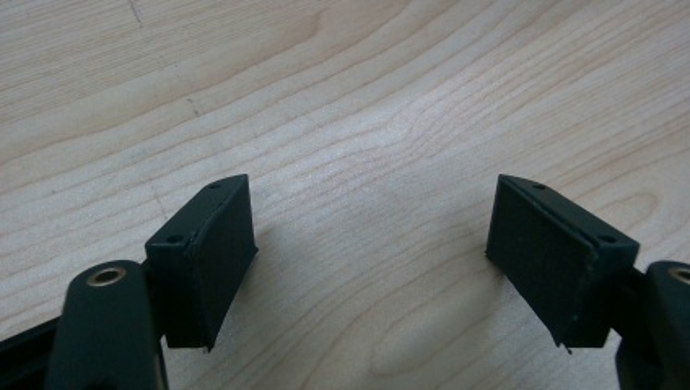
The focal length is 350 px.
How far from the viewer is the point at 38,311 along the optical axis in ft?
0.316

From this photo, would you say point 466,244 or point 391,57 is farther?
point 391,57

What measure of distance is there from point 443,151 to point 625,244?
0.065 meters

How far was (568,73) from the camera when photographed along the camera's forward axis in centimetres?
13.6

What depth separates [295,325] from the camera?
0.310ft

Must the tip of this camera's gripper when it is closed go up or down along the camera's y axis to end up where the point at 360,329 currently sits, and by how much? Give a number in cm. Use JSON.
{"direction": "down", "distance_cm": 2.8}

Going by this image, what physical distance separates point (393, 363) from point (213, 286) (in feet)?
0.164

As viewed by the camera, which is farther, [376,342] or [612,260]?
[376,342]

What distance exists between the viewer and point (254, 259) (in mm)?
104

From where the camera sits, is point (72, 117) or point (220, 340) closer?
point (220, 340)

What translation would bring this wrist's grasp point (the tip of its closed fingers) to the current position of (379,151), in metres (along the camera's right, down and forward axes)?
(0.002, -0.022, 0.006)

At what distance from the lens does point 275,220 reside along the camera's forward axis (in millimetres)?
108

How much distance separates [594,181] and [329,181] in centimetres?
8.7

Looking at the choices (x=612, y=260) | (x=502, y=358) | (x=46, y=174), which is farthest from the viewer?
(x=46, y=174)

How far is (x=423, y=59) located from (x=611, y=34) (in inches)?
3.19

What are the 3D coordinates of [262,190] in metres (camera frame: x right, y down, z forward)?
(-0.026, -0.001, 0.113)

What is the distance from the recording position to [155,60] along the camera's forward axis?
0.139m

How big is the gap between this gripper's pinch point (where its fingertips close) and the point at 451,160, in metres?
0.033

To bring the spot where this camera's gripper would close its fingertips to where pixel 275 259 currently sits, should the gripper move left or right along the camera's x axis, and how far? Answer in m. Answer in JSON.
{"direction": "left", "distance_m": 0.030}

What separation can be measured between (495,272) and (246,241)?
0.230 ft

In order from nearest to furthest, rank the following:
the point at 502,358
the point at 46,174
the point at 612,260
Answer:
the point at 612,260 < the point at 502,358 < the point at 46,174

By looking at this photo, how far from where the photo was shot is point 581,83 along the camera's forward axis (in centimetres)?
13.4

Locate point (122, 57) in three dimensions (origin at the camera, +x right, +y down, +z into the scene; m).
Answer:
(-0.089, -0.055, 0.140)

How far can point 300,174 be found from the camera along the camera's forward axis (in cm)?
11.6

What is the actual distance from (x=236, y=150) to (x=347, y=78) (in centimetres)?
5.0

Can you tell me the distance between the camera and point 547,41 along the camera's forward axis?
0.145 metres

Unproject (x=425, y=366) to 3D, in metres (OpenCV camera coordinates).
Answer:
(0.021, 0.044, 0.090)
